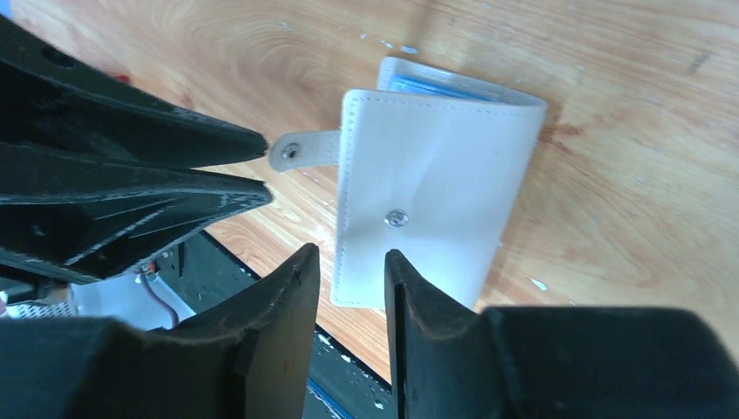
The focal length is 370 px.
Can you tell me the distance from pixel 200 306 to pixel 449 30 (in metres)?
0.370

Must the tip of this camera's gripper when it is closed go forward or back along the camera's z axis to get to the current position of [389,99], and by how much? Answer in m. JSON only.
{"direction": "back", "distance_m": 0.020}

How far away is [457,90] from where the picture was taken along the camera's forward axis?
16.4 cm

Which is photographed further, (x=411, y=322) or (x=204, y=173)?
(x=204, y=173)

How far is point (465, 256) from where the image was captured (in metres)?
0.166

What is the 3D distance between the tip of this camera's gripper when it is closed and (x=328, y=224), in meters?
0.098

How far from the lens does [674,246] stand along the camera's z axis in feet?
0.455

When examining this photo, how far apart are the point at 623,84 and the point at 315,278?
0.418 feet

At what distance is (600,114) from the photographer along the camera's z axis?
13.8 cm

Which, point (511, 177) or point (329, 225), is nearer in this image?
point (511, 177)

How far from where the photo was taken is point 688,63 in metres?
0.120

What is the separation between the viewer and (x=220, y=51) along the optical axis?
24.8 cm

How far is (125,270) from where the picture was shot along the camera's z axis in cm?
16.0

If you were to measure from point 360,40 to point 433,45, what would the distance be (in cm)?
4.0

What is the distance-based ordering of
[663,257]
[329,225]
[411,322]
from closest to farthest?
[411,322], [663,257], [329,225]

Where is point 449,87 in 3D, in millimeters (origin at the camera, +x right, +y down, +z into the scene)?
(37, -53, 167)

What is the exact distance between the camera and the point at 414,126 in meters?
0.135

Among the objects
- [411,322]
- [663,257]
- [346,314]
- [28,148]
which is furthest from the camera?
[346,314]

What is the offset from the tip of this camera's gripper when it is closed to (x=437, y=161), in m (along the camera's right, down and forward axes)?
(0.033, -0.036, -0.007)

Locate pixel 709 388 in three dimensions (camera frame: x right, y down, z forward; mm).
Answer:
(29, 15, 31)

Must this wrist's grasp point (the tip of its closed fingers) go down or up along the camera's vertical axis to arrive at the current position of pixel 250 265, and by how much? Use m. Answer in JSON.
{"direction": "down", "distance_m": 0.032}

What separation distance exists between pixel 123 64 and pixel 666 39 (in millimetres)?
383

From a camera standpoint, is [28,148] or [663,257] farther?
[663,257]

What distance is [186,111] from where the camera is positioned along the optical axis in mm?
150

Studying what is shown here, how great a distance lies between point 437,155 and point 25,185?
13.0 cm

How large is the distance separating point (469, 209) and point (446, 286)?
4.1 centimetres

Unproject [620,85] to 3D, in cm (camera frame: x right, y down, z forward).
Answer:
(9.0, -4.3, 13.2)
